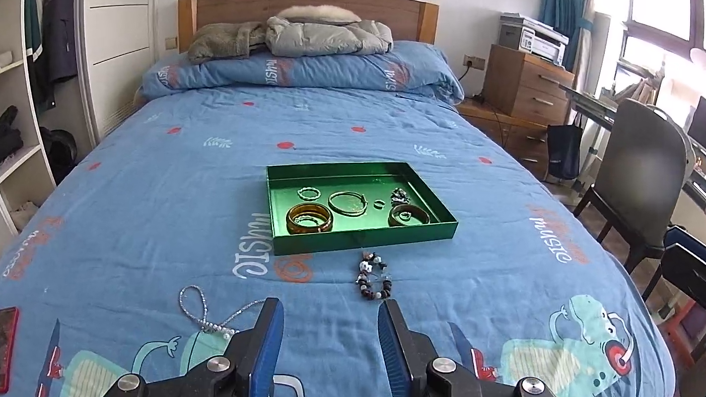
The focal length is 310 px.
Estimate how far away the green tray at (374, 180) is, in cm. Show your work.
True size ≈ 30.8 cm
Edges: (270, 211), (436, 195)
Size in pixels = √((436 - 270)² + (211 - 195)²) = 167 px
Distance = focal length × true size / size in pixels = 310 × 30.8 / 167 = 57.2 cm
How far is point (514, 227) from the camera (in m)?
0.54
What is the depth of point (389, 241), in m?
0.47
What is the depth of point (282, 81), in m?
1.24
